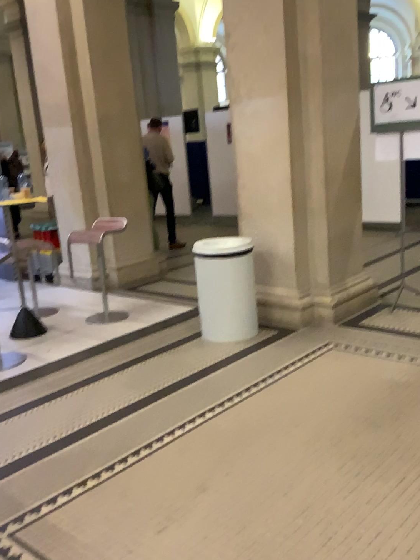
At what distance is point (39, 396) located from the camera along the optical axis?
3.89 meters

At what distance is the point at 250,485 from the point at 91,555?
733 millimetres

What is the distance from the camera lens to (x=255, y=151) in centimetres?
473

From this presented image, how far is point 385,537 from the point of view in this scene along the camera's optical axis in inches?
89.3

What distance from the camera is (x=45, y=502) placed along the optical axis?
271 cm

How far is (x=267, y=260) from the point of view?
495 cm

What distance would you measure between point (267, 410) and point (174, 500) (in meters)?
0.93

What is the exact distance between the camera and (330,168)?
471 cm

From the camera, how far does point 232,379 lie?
12.8 ft

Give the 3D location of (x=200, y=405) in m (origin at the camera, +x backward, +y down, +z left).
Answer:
(-3.56, 0.72, 0.05)

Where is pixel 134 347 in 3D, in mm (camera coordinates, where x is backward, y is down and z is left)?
(-4696, 512, 572)

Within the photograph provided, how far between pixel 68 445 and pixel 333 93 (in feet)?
10.3

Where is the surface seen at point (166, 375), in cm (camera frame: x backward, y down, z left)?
(-406, 63, 29)

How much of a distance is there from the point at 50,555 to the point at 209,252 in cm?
257

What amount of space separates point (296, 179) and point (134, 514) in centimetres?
287

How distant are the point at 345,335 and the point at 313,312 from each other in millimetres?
425

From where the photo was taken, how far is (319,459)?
9.34ft

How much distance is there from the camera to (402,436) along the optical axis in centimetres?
298
